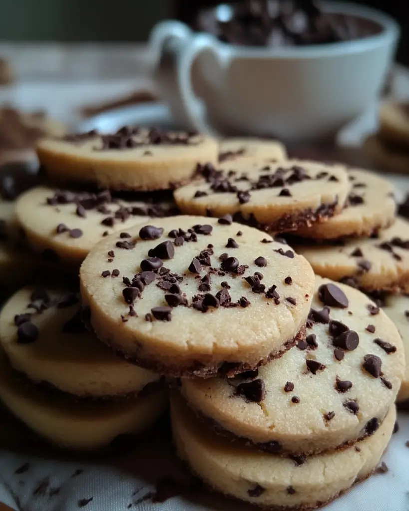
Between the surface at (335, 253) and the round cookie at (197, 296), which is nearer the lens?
round cookie at (197, 296)
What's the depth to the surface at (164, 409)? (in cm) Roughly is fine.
25
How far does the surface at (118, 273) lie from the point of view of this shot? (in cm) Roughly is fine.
23
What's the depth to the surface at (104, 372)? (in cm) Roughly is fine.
24
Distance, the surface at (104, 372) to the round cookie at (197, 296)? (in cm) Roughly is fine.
4
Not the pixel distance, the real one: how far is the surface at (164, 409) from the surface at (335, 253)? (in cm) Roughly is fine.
7
